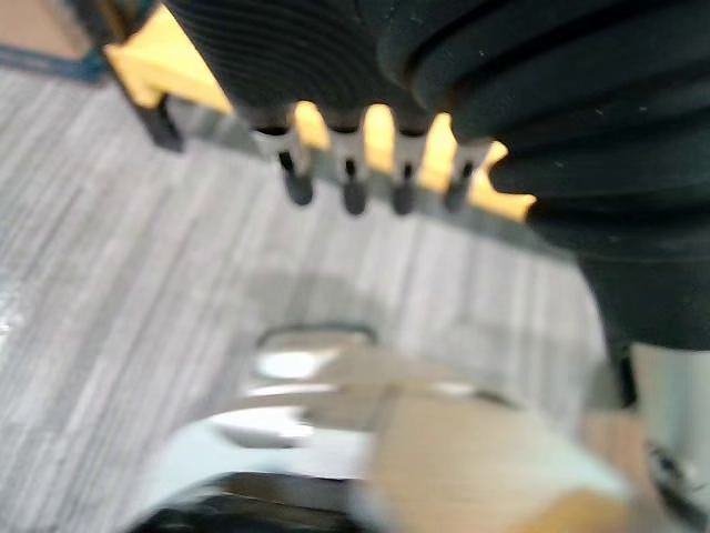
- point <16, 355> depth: 452 mm
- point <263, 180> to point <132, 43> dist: 239 mm
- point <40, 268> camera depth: 486 mm
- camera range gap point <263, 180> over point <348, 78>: 512 mm
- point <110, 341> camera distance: 479 mm
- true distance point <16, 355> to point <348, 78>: 626 mm
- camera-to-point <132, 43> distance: 405 mm
